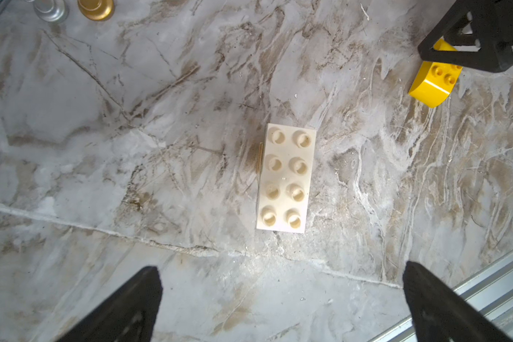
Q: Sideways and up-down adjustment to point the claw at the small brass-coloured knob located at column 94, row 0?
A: It needs 0.161 metres left and 0.091 metres up.
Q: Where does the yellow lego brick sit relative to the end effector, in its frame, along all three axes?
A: Looks like 0.158 metres right, 0.028 metres up and 0.185 metres forward.
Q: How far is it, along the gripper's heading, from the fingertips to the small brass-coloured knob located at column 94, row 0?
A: Something like 0.177 metres.
